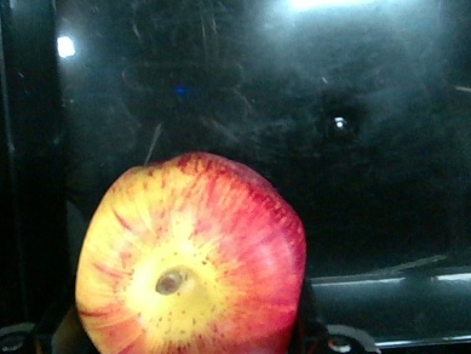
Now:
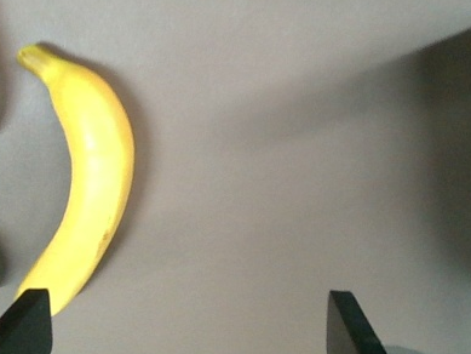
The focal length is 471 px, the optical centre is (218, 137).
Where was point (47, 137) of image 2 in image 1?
out of view
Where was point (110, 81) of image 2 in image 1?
out of view
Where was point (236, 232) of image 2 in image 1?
out of view
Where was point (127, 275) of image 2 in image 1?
out of view
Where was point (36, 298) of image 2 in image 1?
on the gripper
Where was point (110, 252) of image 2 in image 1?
out of view
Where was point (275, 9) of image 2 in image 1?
out of view
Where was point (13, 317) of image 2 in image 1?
on the gripper
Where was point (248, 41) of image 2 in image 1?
out of view
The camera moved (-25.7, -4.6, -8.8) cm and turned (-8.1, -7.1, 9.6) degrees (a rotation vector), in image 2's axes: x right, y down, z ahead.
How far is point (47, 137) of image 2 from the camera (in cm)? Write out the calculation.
Same point in image 1: out of view, so can't triangulate
Estimated depth ≈ 31.9 cm
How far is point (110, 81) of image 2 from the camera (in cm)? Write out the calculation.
Same point in image 1: out of view, so can't triangulate
Estimated depth ≈ 30.6 cm
